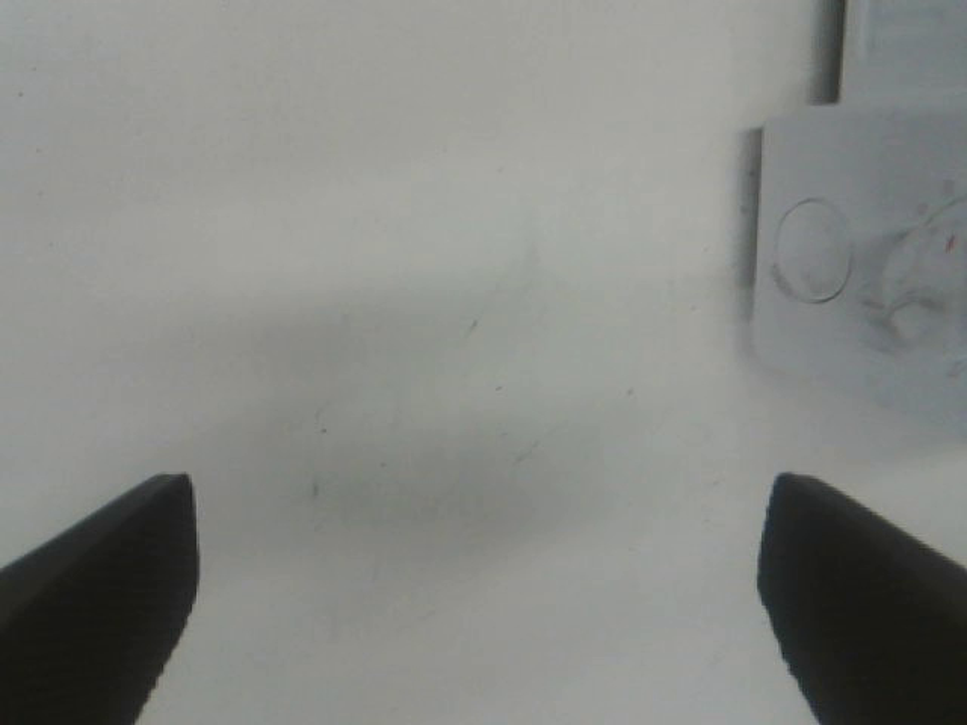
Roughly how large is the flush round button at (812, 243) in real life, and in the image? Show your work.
True span ≈ 3.7 cm
Opposite edges: (812, 200), (812, 302)
Apparent span = 302 − 200 = 102 px
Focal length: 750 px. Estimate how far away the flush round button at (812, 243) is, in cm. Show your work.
Depth = focal length × true span ÷ apparent span = 750 × 3.7 ÷ 102 = 27.2 cm
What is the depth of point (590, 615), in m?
0.334
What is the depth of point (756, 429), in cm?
34.1
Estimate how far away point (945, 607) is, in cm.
8.1
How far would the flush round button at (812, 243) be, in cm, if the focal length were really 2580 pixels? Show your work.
Depth = focal length × true span ÷ apparent span = 2580 × 3.7 ÷ 102 = 93.6 cm
